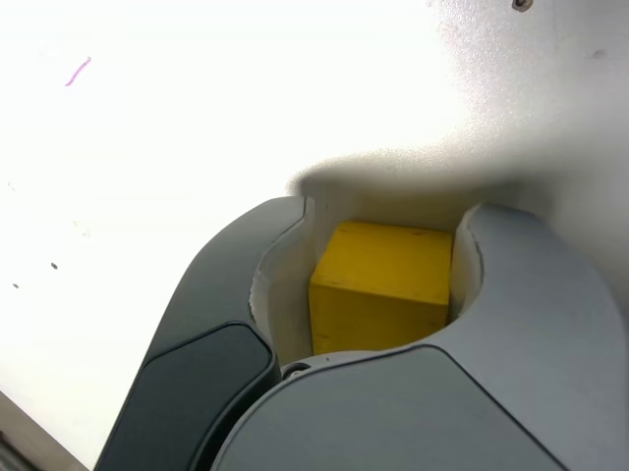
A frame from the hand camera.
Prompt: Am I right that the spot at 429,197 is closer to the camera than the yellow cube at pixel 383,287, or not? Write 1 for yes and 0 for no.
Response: 0

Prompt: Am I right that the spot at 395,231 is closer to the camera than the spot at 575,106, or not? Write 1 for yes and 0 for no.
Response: 0

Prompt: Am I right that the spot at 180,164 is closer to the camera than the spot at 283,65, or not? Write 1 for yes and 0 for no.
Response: 0

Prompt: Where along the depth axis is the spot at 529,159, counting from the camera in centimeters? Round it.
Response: As far as I can tell, the spot at 529,159 is 11 centimeters from the camera.

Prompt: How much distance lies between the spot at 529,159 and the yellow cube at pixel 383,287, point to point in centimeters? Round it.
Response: The yellow cube at pixel 383,287 lies at a distance from the spot at 529,159 of about 6 centimeters.

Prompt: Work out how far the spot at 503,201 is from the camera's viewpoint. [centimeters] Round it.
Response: The spot at 503,201 appears at a camera distance of 12 centimeters.

